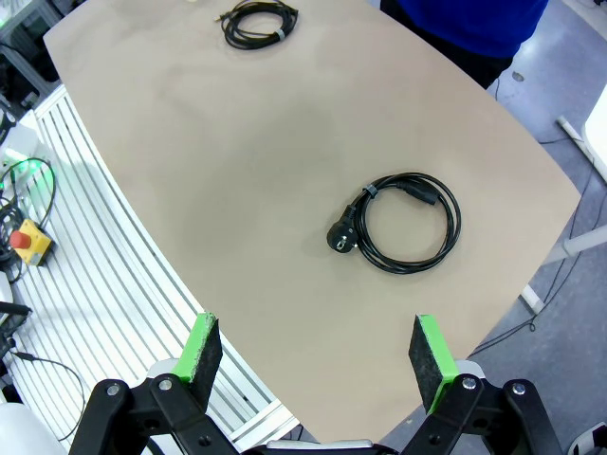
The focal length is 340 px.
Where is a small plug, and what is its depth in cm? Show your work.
Location: (342, 236)
Edges: (337, 223), (357, 239)
Size in the image = √((357 - 337)² + (239 - 223)²) = 26 px
True size ≈ 3.4 cm
Distance = focal length × true size / size in the image = 340 × 3.4 / 26 = 44.5 cm
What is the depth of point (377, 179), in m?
0.478
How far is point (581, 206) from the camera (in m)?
1.389
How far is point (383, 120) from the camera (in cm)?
51.5
